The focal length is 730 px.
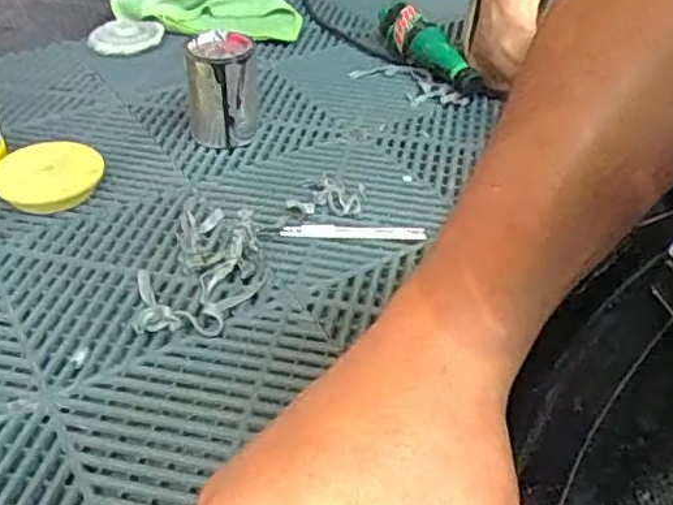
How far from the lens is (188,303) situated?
1.945 ft

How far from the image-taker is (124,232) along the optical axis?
0.660 metres

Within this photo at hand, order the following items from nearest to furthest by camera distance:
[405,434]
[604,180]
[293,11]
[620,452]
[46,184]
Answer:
[405,434] < [604,180] < [620,452] < [46,184] < [293,11]

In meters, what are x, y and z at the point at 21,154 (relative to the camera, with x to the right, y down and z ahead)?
(-0.304, -0.095, 0.697)

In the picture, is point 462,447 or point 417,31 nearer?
point 462,447

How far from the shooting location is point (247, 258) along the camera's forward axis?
2.035 ft

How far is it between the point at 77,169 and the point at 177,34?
0.349 meters

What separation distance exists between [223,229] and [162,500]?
0.263m

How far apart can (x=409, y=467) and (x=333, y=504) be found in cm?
2.0

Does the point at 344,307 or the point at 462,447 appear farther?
the point at 344,307

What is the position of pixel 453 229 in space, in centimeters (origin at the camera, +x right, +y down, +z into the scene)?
(3.5, -0.7, 21.6)

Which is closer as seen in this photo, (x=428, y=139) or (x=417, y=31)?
(x=428, y=139)

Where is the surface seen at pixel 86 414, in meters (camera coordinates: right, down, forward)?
(-0.172, 0.111, 0.503)

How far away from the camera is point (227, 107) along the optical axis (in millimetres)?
732

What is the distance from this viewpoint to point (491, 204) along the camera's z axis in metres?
0.216

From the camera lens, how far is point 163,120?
31.94 inches

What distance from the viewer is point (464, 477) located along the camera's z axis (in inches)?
7.05

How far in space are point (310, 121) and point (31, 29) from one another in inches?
18.18

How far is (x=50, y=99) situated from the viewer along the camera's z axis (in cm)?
83.3

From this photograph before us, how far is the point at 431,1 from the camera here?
110.2cm

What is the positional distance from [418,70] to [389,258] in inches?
13.41

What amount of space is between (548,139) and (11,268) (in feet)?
1.699

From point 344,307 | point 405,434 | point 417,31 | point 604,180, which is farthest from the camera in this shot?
point 417,31
